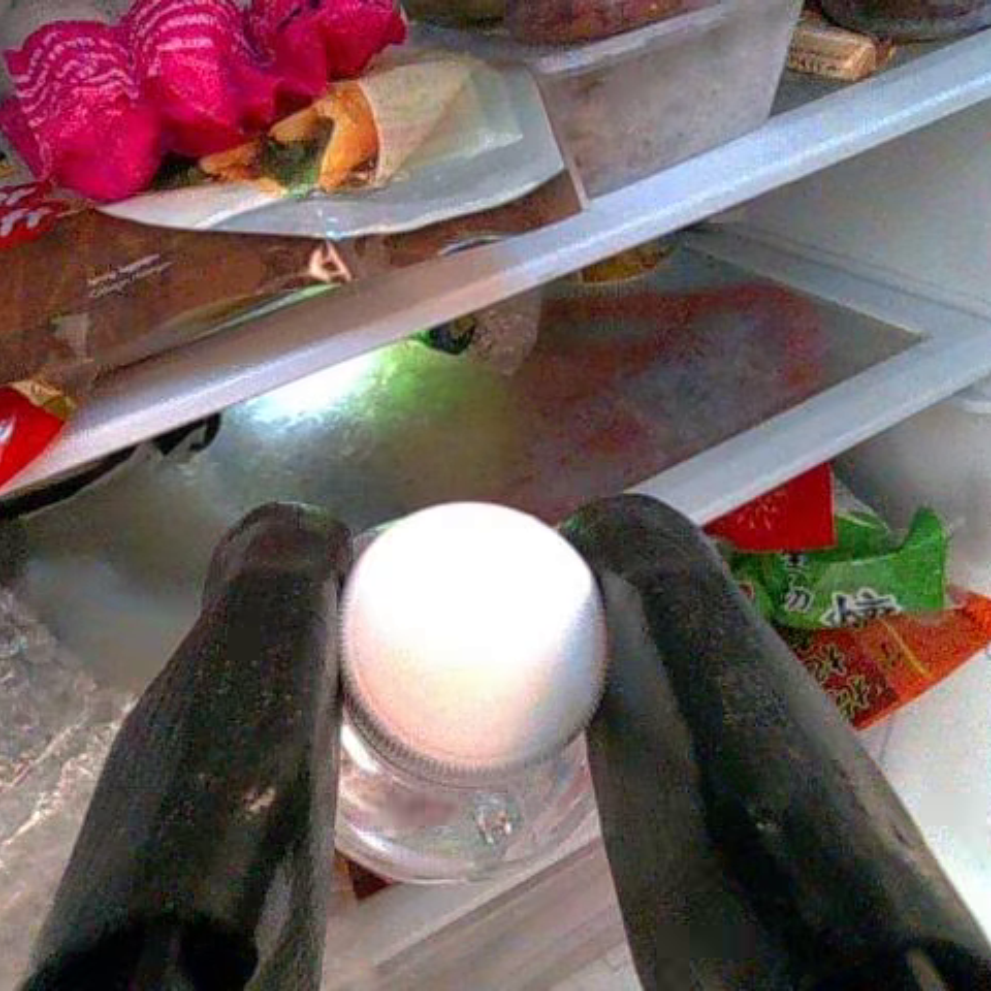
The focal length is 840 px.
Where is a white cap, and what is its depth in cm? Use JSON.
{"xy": [471, 610], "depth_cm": 8.2}
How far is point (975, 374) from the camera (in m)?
0.42
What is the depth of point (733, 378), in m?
0.47
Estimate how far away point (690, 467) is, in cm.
41.3
